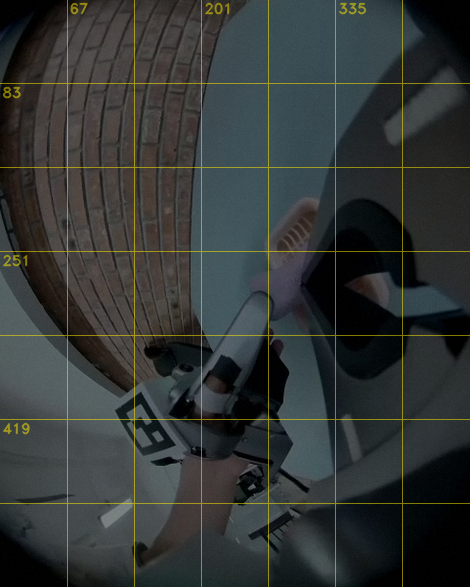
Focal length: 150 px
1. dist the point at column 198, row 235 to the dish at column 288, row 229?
38.2cm
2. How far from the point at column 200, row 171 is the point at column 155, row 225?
23.3cm
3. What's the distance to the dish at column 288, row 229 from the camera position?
14.3cm
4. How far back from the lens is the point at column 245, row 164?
20.5cm
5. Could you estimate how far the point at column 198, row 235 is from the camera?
45.8cm
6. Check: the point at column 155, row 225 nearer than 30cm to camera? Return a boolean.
false
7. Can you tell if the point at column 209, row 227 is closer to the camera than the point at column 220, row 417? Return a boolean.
false
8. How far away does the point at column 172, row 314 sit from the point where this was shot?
74.3cm
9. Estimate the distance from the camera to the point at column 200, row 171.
34.7cm
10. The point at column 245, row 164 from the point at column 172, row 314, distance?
72.6cm
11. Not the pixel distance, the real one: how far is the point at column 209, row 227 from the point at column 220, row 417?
40.2cm
